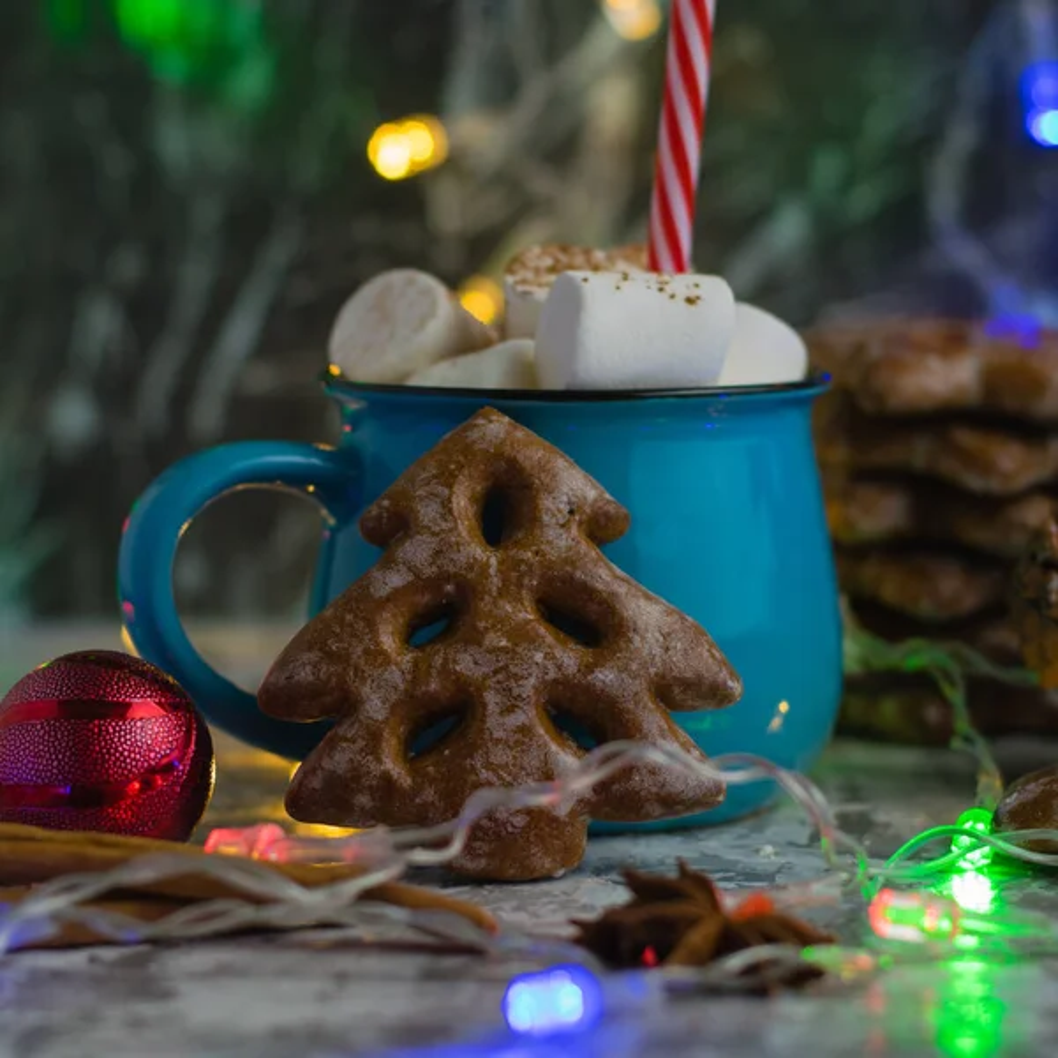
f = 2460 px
Q1. I want the one farther from the camera, the blue ceramic mug seen at <674, 543> or the star anise seen at <693, 928>.
A1. The blue ceramic mug.

Q2. The mug rim seen at <572, 394> is how far from the camera? Report lengths in centimeters.
A2. Approx. 40.6 centimeters.

Q3. Let me know the depth of the spot at <378, 464>. Report lengths in centimeters.
A3. Approx. 42.2 centimeters.

Q4. How far from the camera would you say the mug handle seen at <161, 554> is? Report lengths in centimeters.
A4. Approx. 41.7 centimeters.

Q5. 20 centimeters: is the white marshmallow seen at <633, 332> farther than that from the camera? Return a boolean.
A5. True

Q6. Let me know the depth of the gingerbread tree cookie seen at <496, 660>. Report lengths in centimeters.
A6. Approx. 38.5 centimeters.

Q7. For this image, determine the depth of the spot at <610, 614>. Report lengths in centimeters.
A7. Approx. 39.0 centimeters.

Q8. How far is the spot at <471, 506> from me, looking through this camera? Report lengths in centimeters.
A8. Approx. 39.7 centimeters.

